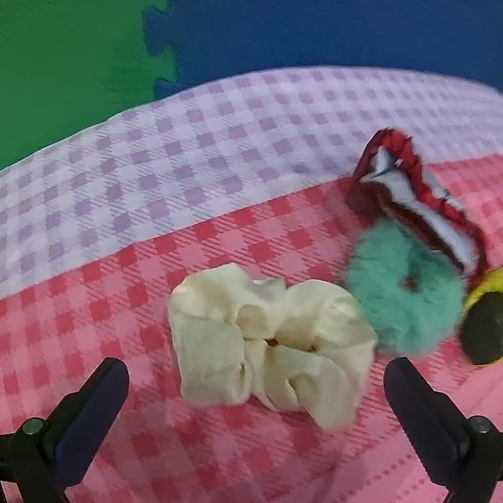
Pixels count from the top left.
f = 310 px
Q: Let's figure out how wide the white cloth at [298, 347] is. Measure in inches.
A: 2.3
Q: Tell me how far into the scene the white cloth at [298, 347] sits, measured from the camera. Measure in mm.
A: 140
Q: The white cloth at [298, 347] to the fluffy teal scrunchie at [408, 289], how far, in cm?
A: 6.7
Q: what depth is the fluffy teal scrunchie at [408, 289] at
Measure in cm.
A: 14.8
